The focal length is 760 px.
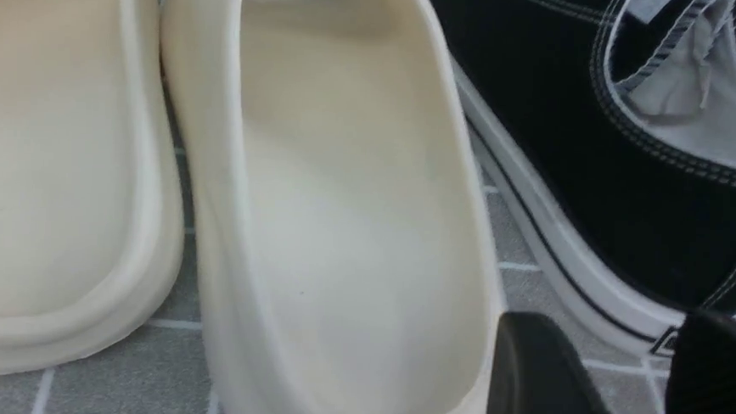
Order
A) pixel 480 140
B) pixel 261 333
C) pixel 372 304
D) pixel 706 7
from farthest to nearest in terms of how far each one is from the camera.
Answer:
1. pixel 480 140
2. pixel 706 7
3. pixel 372 304
4. pixel 261 333

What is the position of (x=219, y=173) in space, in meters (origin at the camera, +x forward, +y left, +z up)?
(0.236, 0.046, 0.010)

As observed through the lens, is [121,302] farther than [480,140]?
No

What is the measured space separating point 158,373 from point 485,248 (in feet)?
0.346

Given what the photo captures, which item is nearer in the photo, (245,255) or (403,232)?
(245,255)

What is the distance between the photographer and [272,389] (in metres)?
0.197

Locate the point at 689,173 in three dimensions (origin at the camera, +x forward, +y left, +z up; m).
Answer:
(0.231, -0.093, 0.010)

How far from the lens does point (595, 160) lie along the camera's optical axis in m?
0.258

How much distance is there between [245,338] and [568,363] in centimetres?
12.0

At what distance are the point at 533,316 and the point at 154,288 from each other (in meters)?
0.138

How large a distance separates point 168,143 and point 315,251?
6.1 centimetres

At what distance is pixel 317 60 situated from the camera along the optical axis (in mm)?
313

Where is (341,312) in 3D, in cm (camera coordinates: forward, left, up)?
(23.1, 0.8, -3.2)

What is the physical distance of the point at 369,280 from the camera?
0.241 metres

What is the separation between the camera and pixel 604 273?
0.260 metres

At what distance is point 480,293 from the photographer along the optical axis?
0.233m

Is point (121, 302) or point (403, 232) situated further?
point (403, 232)

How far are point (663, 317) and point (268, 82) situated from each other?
0.164 m

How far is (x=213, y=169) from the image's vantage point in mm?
240

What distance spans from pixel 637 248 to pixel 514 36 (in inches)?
3.71

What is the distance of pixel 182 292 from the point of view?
0.245 metres

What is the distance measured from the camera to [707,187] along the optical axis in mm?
228

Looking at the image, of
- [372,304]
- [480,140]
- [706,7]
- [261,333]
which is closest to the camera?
[261,333]
